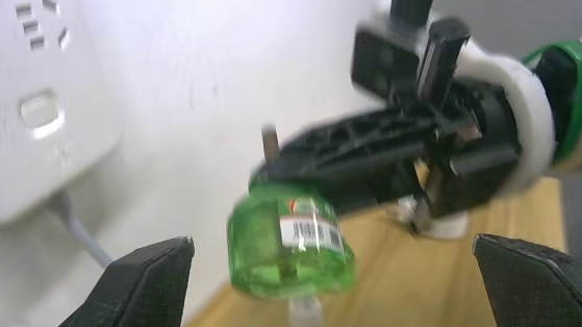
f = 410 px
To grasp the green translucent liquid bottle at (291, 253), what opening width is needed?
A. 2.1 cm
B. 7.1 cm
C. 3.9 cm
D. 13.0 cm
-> C. 3.9 cm
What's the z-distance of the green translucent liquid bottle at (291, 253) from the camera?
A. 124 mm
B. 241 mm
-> A. 124 mm
